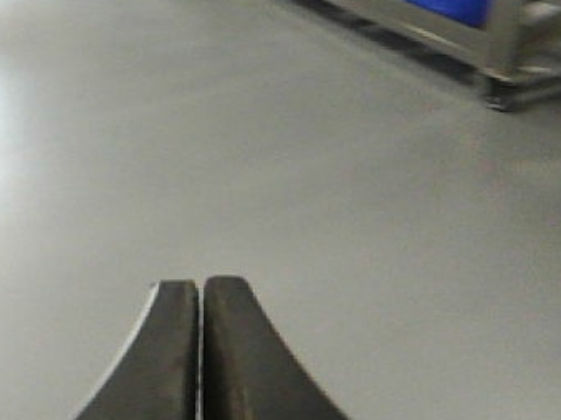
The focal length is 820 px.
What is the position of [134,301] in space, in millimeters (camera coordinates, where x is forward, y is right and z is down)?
(1576, -281, 178)

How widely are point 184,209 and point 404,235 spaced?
0.488 metres

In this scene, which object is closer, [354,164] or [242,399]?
[242,399]

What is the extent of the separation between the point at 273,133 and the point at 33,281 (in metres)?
0.831

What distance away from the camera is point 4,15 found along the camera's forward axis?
2.937m

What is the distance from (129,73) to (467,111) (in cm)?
101.7

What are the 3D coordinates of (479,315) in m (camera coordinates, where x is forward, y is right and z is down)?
(1.600, 0.363, 0.192)

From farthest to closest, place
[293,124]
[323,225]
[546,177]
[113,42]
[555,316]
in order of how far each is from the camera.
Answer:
1. [113,42]
2. [293,124]
3. [546,177]
4. [323,225]
5. [555,316]

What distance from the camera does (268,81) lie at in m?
2.478

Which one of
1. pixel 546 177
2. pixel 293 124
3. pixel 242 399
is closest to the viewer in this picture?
pixel 242 399

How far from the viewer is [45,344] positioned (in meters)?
1.466

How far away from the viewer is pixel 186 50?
105.66 inches

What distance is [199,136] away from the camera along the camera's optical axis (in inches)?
85.34

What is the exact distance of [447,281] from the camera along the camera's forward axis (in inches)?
66.02

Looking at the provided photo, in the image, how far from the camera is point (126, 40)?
2.745 metres

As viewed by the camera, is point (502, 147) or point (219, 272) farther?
point (502, 147)

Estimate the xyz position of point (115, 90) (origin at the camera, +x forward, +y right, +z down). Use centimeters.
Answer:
(240.8, -49.9, -35.9)

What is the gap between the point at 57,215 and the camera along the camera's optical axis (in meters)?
1.817

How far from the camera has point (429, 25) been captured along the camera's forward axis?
254.1 centimetres

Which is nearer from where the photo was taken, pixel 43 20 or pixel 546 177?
pixel 546 177

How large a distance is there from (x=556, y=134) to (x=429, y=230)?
2.038ft

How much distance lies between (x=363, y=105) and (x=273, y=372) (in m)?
2.303

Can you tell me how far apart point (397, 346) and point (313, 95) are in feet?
3.506
